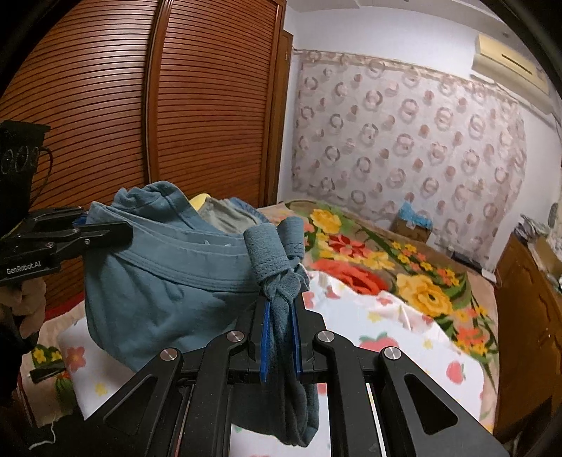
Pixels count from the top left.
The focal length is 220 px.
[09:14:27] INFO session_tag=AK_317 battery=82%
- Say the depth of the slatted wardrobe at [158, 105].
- Roughly 58.8cm
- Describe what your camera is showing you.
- A bedroom with a grey-blue garment held up over a flowered bed, beside a slatted wooden wardrobe and a window covered by a patterned curtain.
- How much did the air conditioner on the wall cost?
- Can't tell from the photo.
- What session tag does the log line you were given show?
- The session tag is AK_317.
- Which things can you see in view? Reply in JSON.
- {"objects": ["bed", "flowered bedspread", "grey-blue garment", "slatted wooden wardrobe", "patterned curtain", "air conditioner", "black gripper"]}
